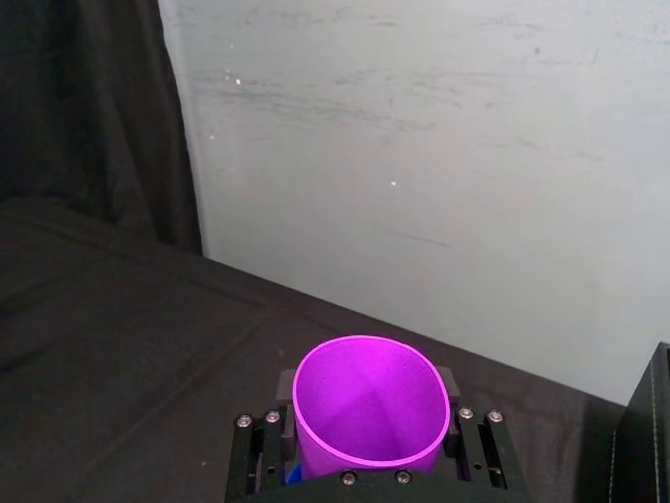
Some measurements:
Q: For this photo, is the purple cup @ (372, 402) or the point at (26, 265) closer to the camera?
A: purple cup @ (372, 402)
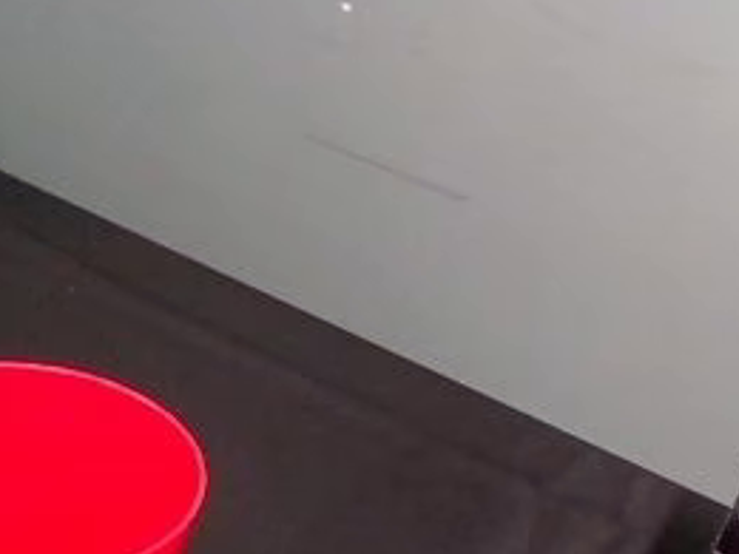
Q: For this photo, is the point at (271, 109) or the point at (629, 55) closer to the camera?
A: point at (629, 55)
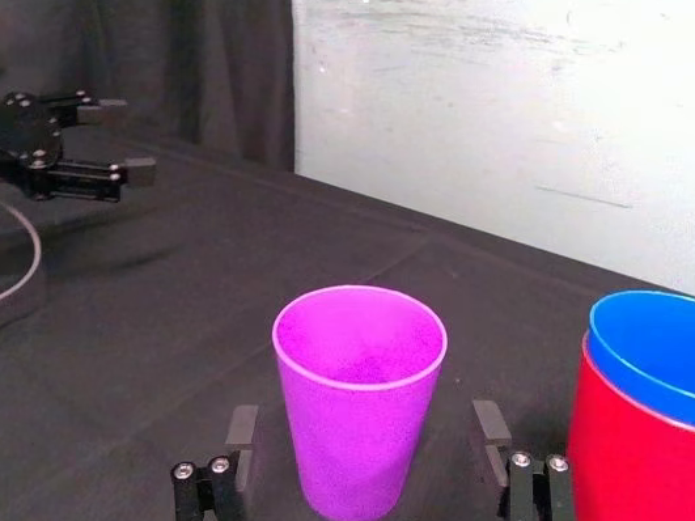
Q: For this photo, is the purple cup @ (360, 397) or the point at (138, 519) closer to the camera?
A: purple cup @ (360, 397)
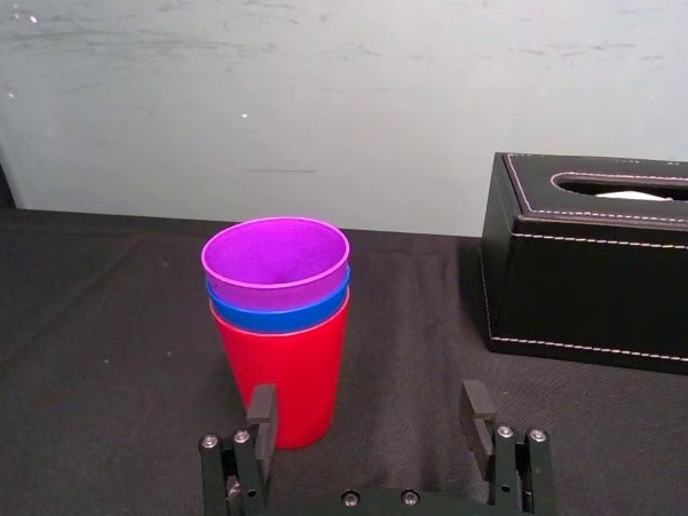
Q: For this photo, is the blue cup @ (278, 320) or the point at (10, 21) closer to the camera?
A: blue cup @ (278, 320)
